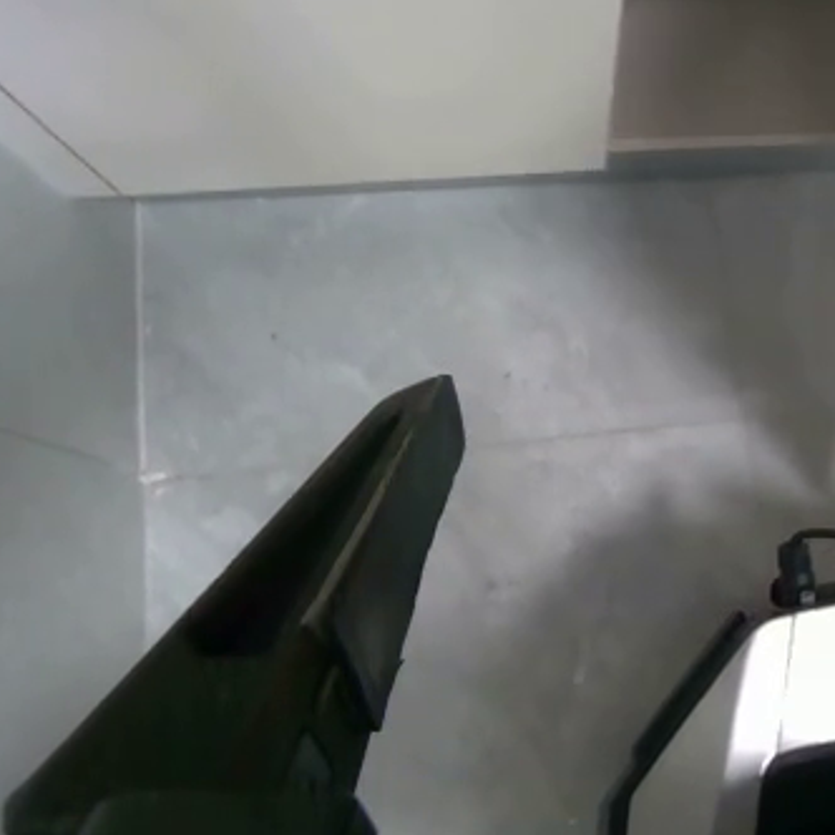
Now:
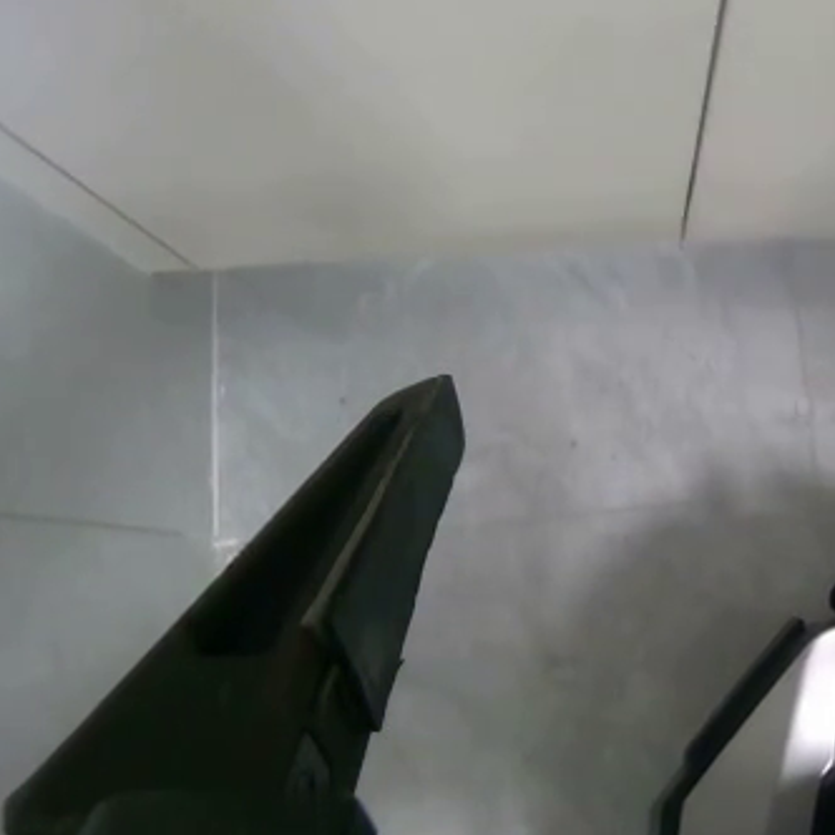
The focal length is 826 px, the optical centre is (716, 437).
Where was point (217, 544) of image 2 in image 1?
[144, 478]
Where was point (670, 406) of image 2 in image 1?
[600, 341]
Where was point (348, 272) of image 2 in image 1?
[277, 211]
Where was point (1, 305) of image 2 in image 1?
out of view
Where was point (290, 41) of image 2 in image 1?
out of view
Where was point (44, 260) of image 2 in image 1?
out of view
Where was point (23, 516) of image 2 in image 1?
out of view
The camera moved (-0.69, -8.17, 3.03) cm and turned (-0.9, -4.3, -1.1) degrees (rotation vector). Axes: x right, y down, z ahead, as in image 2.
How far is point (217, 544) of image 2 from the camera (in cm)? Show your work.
In image 1: (144, 478)
Lens distortion: too large to triangulate
Depth by eye ~ 73.2 cm
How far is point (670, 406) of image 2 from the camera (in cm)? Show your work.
In image 1: (600, 341)
Lens distortion: small
Corrected for the turn = (600, 341) rotated by (0.9, 4.3, 1.1) degrees = (664, 327)
Disparity in y = 327 - 406 = -79 px
Pixels from centre = 327 - 437 = -110 px
Depth = (focal length * move down - pixels from centre * move ahead) / disparity = (826 * (-8.17) - (-110) * 3.03) / (-79) = (-6748.42 - (-333.3)) / (-79) = -6415.12 / (-79) = 81.2 cm
